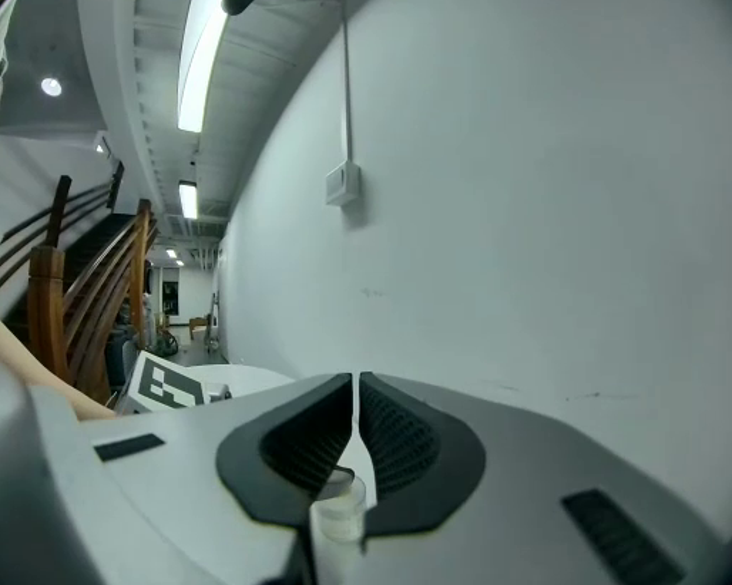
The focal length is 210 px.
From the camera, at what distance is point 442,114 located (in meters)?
0.287

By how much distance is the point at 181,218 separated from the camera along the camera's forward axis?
8.931ft

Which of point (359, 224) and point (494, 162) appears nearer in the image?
point (494, 162)

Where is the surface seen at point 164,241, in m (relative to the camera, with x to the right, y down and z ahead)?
(-4.045, -0.944, 3.221)

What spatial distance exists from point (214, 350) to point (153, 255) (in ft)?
8.482

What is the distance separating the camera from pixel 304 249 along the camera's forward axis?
68.7 cm

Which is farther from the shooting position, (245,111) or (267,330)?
(245,111)

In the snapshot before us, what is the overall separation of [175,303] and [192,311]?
50.4cm

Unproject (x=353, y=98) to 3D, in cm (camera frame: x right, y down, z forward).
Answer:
(-2.7, -54.0, 46.4)

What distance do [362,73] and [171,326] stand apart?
20.625 ft

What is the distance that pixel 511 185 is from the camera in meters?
0.229

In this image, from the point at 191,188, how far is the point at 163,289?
3.796 meters

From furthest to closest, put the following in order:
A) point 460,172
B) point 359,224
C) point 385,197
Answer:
1. point 359,224
2. point 385,197
3. point 460,172

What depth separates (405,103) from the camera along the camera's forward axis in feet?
1.121

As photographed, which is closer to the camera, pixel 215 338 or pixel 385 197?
pixel 385 197

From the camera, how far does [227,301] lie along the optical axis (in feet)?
8.362

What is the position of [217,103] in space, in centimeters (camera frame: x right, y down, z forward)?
(-116.1, -146.9, 108.2)

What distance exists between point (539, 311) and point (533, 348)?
4.5 cm

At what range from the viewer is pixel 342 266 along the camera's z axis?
520 mm

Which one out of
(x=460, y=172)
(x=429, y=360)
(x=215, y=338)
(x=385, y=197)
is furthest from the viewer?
(x=215, y=338)

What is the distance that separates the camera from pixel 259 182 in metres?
1.260

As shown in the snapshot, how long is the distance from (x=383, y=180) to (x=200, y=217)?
3.615 meters

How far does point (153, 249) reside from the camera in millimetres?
3289
